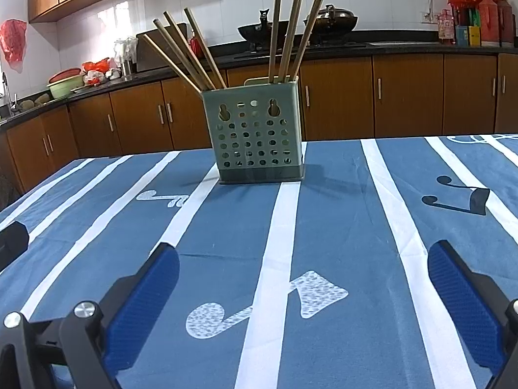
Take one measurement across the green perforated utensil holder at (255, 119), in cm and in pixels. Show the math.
True size ~ 13.0 cm
Edge pixels: (210, 135), (300, 127)
Size in pixels = sqrt((300 - 210)**2 + (135 - 127)**2) = 90 px
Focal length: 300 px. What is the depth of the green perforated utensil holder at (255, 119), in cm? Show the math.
Depth = focal length * true size / size in pixels = 300 * 13.0 / 90 = 43.3 cm
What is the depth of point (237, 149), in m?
0.424
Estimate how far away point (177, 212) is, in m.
0.374
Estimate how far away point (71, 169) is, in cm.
55.9
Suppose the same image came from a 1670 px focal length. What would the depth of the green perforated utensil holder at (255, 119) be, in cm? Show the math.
Depth = focal length * true size / size in pixels = 1670 * 13.0 / 90 = 241.2 cm
